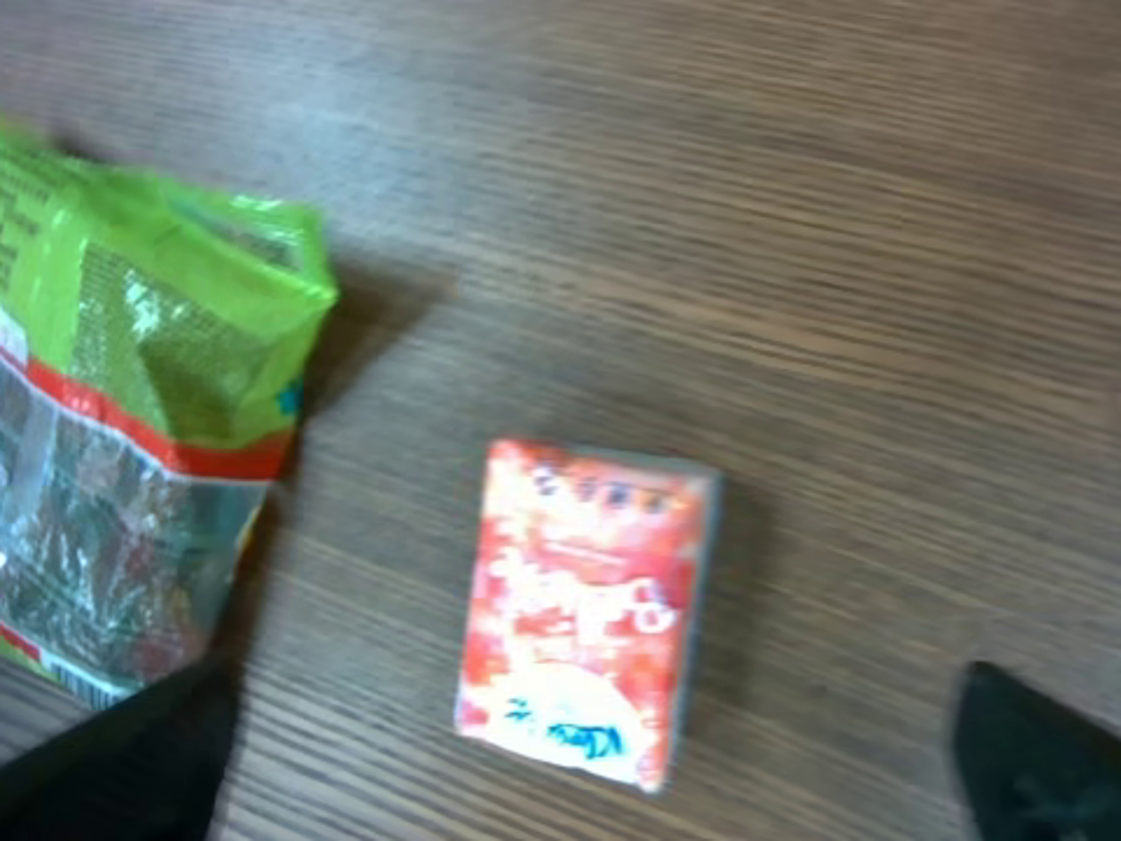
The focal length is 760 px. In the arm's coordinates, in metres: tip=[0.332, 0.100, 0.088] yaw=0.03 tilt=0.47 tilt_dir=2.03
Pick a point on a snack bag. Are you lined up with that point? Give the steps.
Snack bag: at (599, 515)
Going straight down, the gripper lands at: (665, 577)
Offset right in the picture ≈ -0.015 m
Offset up in the picture ≈ 0.013 m
Picture right, in the arm's axes = (cos(yaw), sin(yaw)) = (cos(0.03), sin(0.03)) = (1.000, 0.030)
Picture up, in the arm's axes = (-sin(yaw), cos(yaw)) = (-0.030, 1.000)
Move = offset right × picture right + offset up × picture up = -0.015 × (1.000, 0.030) + 0.013 × (-0.030, 1.000) = (-0.015, 0.013) m
Target = tip + move = (0.332, 0.100) + (-0.015, 0.013) = (0.317, 0.113) m
Distance to move = √((-0.015)² + 0.013²) = 0.01985 m
Lined up (within 0.02 m)? 0.01985 < 0.02, so yes
